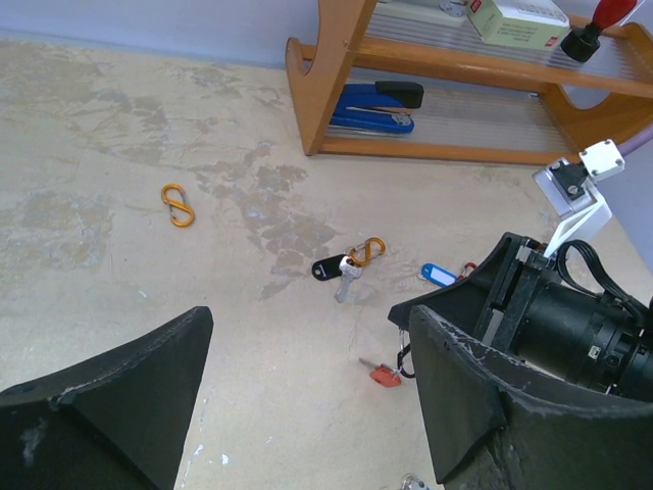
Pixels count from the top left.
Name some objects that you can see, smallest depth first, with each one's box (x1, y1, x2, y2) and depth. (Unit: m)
- red key: [359, 358, 401, 388]; 0.365 m
- black key tag: [311, 254, 345, 281]; 0.418 m
- silver key: [335, 255, 362, 303]; 0.423 m
- white green box: [467, 0, 569, 50]; 0.432 m
- blue stapler: [330, 82, 423, 134]; 0.515 m
- wooden shelf: [287, 0, 653, 165]; 0.606 m
- wooden shelf: [320, 69, 572, 164]; 0.651 m

